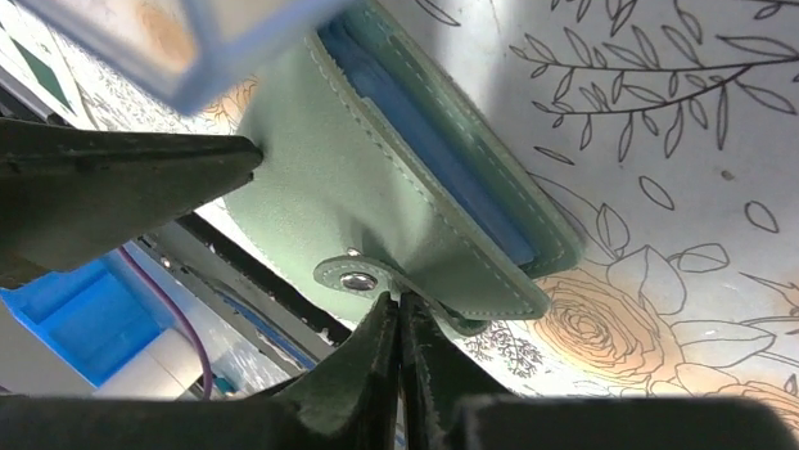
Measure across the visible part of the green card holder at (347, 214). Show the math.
Actual size ≈ 7.9 cm
Edge pixels: (267, 65), (490, 321)
Size in pixels = √((490 − 267)² + (321 − 65)²) = 340 px
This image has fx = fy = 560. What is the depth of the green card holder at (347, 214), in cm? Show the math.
Depth = focal length × actual size / size in pixels = 560 × 7.9 / 340 = 13.0 cm
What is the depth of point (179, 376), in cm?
71.5
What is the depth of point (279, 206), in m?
0.164
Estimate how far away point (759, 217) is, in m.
0.082
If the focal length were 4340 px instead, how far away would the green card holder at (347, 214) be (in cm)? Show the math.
Depth = focal length × actual size / size in pixels = 4340 × 7.9 / 340 = 100.8 cm
